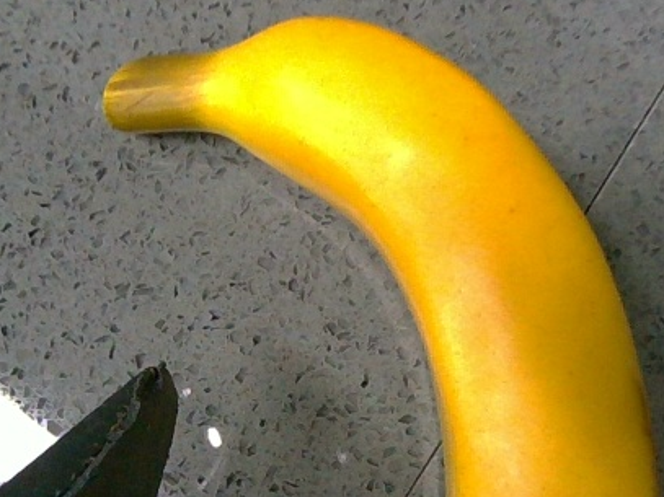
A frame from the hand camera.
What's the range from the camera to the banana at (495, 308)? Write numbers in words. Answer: ten centimetres
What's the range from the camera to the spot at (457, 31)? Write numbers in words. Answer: fifteen centimetres
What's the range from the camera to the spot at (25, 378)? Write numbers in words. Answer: fourteen centimetres
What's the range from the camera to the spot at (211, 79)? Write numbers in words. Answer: thirteen centimetres
